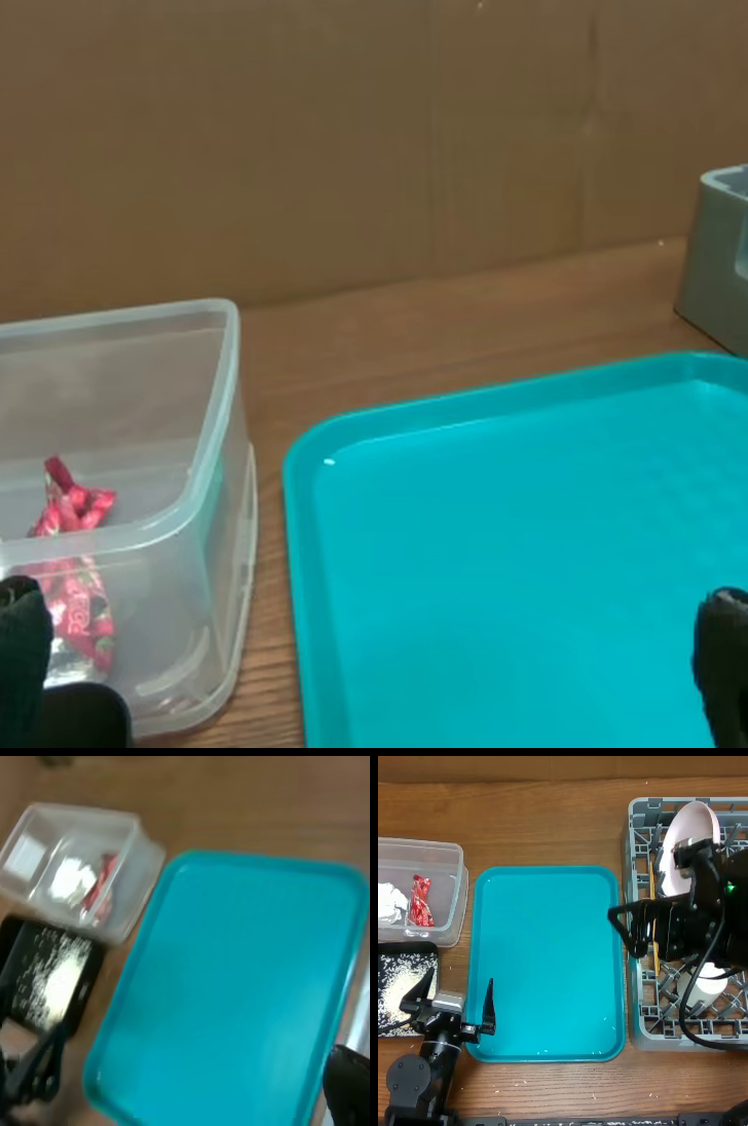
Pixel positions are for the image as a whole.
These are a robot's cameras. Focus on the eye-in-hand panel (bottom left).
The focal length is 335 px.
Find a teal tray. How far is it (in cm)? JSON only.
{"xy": [238, 971], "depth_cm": 44.7}
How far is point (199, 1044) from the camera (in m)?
0.44
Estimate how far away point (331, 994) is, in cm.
38.1
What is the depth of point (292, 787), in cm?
50.5
